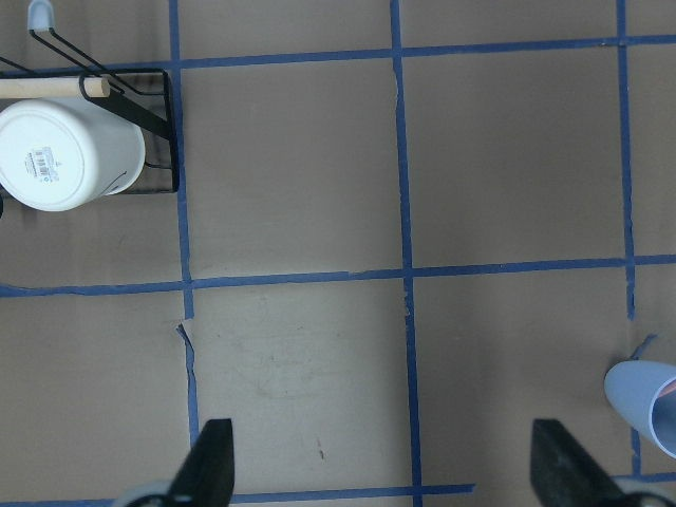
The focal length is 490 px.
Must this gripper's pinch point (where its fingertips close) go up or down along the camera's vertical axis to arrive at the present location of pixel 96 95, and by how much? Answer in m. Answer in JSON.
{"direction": "up", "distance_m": 0.172}

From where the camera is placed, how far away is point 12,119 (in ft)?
1.191

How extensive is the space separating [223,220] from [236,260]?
0.045 m

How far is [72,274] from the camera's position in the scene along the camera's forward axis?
0.529 meters

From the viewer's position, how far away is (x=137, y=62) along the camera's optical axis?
20.64 inches

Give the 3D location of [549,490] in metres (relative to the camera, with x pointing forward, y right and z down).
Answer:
(0.132, 0.056, 0.065)

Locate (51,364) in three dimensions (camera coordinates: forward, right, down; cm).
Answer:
(53.1, -31.8, 12.3)

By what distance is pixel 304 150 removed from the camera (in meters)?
0.526

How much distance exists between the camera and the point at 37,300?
1.739 feet

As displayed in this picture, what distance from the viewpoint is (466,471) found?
532 millimetres

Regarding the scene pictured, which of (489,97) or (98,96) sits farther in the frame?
(489,97)

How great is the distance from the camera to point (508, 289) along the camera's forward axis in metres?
0.528

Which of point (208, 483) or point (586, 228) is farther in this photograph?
point (586, 228)

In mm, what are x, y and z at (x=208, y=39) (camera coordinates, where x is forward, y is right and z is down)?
(523, -144, -229)

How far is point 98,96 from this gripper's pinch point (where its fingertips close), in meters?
0.319

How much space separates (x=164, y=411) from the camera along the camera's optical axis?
53.2 cm

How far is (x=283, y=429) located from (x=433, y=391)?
16.8 centimetres

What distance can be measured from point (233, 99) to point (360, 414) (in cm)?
36.7

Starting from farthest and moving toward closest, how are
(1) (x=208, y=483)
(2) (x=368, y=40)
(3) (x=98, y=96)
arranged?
(2) (x=368, y=40) > (3) (x=98, y=96) > (1) (x=208, y=483)

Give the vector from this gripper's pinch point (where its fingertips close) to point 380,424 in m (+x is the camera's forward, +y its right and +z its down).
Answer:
(0.371, 0.030, 0.128)

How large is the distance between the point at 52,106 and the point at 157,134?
13.3 cm

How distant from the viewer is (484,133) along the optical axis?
1.721ft

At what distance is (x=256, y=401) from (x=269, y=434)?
39mm

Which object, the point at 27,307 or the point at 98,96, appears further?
the point at 27,307

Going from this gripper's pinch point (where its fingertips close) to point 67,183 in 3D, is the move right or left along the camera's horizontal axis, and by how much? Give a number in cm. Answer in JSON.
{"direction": "left", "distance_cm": 22.4}

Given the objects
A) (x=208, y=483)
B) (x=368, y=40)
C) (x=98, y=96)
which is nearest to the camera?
(x=208, y=483)

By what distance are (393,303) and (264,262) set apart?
5.76 inches
